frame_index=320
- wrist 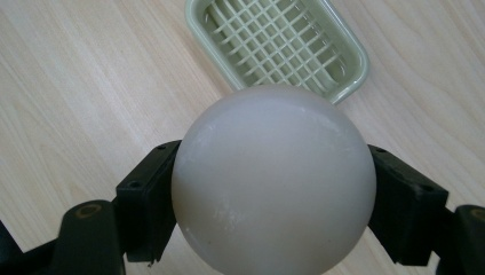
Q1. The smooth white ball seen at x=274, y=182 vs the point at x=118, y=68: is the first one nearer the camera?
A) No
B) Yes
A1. B

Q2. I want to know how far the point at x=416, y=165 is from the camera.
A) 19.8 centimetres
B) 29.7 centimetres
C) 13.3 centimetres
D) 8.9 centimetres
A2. A

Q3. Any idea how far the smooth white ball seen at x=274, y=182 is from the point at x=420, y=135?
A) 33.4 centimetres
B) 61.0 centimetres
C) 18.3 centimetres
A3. C

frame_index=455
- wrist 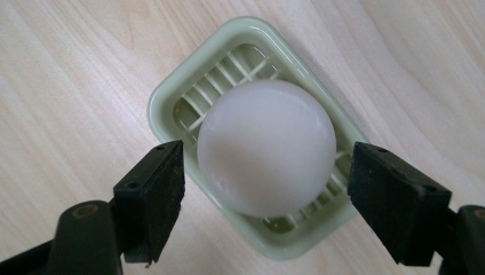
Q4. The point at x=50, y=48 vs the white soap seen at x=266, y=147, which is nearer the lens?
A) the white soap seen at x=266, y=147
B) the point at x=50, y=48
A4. A

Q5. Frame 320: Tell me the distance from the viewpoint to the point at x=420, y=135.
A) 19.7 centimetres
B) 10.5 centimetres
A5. A

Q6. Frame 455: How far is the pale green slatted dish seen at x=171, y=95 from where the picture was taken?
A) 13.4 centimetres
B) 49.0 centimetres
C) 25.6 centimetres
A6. A

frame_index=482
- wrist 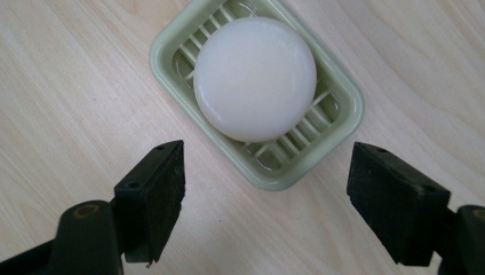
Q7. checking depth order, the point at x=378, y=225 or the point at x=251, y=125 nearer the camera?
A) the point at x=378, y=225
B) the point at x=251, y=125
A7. A

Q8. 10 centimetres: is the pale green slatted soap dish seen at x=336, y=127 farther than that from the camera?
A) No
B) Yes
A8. B

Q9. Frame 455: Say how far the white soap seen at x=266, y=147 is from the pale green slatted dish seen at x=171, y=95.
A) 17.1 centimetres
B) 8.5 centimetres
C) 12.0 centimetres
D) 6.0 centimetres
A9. D

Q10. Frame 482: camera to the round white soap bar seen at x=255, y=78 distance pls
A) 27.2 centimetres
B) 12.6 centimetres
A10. B

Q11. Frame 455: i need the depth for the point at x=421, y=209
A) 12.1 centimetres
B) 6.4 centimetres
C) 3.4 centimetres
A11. B

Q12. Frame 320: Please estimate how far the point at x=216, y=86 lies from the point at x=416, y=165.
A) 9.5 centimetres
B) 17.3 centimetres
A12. B

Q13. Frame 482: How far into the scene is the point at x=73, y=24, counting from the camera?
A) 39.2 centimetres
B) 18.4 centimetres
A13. B

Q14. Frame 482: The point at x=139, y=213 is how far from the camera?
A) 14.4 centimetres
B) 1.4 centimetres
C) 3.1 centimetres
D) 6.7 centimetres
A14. D

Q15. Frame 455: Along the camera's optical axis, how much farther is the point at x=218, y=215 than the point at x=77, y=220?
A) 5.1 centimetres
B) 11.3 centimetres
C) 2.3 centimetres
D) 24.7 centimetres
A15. B

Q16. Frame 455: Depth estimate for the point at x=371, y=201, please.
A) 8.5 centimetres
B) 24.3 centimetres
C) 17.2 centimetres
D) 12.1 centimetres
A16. A

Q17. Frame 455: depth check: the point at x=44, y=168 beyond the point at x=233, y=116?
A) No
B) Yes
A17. B

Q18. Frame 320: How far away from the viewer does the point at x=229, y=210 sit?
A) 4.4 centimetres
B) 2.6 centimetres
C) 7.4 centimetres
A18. C

